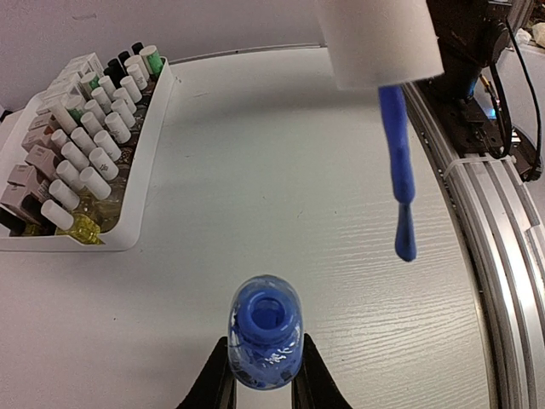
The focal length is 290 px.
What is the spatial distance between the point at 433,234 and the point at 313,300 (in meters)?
0.12

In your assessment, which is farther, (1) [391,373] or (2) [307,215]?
(2) [307,215]

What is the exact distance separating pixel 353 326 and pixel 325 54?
35.5 cm

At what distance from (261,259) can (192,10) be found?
0.37 m

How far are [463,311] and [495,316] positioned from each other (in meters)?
0.04

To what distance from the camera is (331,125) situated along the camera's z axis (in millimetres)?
303

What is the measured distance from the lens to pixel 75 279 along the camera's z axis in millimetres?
236

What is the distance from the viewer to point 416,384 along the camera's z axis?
6.62 inches

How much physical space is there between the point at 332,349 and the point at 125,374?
16.8 cm

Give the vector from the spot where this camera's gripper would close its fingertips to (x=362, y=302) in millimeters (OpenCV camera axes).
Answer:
(76, 28, 115)

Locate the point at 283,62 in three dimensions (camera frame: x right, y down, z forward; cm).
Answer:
(2.6, -19.0, 37.4)

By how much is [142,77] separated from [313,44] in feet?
0.92

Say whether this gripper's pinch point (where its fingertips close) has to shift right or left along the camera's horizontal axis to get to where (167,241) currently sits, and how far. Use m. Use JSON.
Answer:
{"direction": "left", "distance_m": 0.087}

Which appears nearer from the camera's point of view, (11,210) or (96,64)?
(11,210)

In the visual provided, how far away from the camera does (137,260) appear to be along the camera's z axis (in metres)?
0.24

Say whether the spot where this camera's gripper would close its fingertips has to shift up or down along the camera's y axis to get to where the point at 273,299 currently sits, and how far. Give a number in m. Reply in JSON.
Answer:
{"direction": "up", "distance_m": 0.031}

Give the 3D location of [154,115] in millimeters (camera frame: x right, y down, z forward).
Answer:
(-125, -95, 305)

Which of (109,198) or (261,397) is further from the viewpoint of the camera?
(109,198)

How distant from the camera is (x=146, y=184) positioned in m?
0.28

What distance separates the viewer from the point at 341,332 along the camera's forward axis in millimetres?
198

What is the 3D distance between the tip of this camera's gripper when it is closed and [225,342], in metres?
0.02

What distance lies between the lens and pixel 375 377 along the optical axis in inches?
6.97

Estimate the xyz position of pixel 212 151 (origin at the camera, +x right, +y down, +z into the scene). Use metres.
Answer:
(-0.054, -0.050, 0.299)

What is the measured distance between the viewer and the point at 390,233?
0.771 ft

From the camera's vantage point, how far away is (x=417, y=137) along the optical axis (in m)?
0.29

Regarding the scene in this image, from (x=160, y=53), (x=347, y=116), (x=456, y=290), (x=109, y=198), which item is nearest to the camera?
(x=456, y=290)

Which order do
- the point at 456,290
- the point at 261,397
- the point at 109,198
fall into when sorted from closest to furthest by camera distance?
1. the point at 261,397
2. the point at 456,290
3. the point at 109,198
